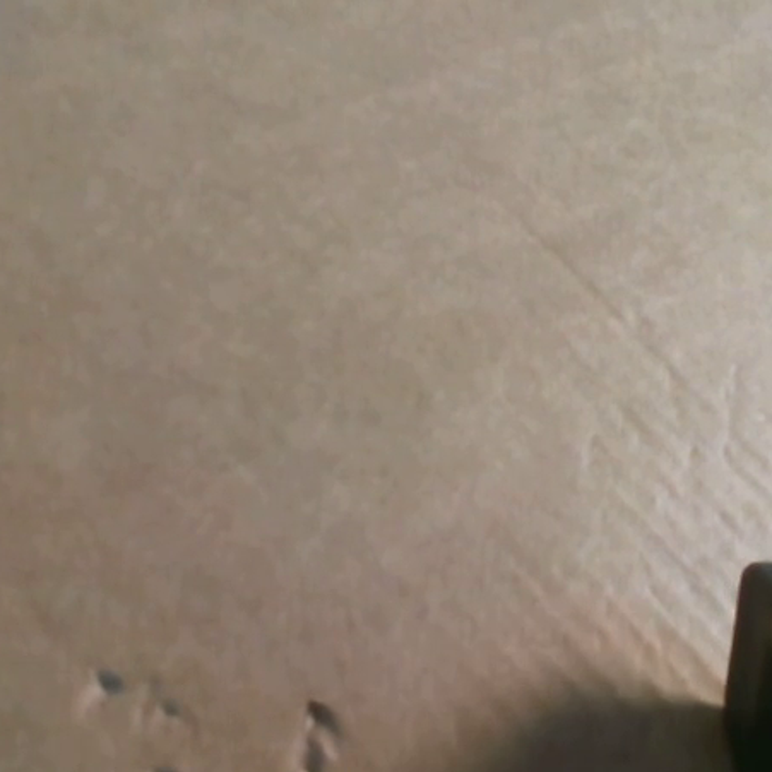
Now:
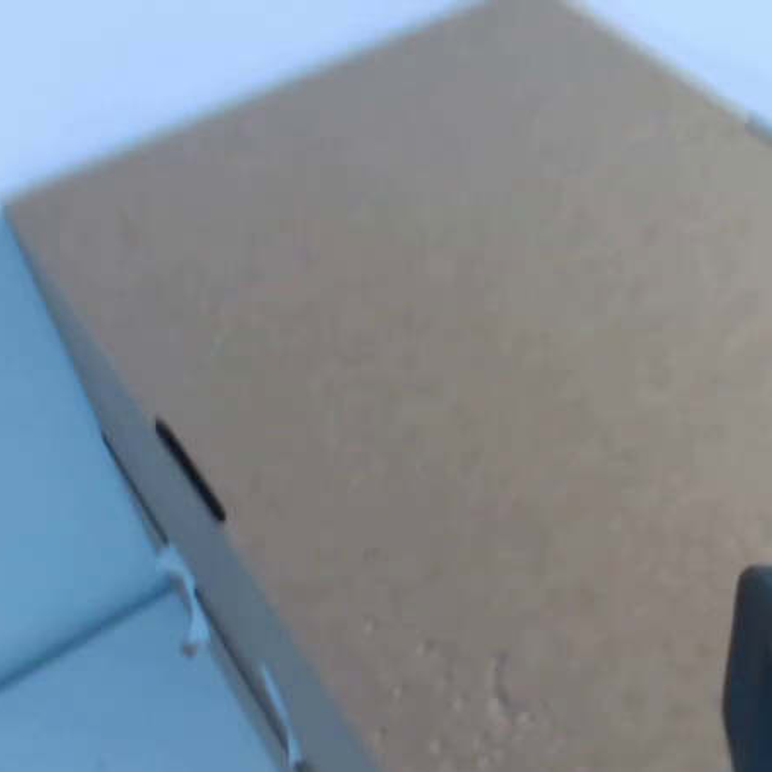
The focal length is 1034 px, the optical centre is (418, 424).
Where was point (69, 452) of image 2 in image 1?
out of view
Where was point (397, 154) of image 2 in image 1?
out of view
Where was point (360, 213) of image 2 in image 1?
out of view
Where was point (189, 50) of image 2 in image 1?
out of view
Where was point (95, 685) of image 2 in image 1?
out of view
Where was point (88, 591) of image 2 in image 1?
out of view
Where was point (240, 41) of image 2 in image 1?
out of view
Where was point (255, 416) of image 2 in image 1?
out of view
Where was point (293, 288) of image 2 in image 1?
out of view
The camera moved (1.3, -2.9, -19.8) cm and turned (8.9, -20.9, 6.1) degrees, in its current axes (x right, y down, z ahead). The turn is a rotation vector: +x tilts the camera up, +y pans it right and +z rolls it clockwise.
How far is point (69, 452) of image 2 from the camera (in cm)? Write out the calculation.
In image 1: out of view, so can't triangulate
Depth by eye ≈ 54.1 cm
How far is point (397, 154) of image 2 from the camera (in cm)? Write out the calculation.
In image 1: out of view, so can't triangulate
Depth by eye ≈ 45.6 cm
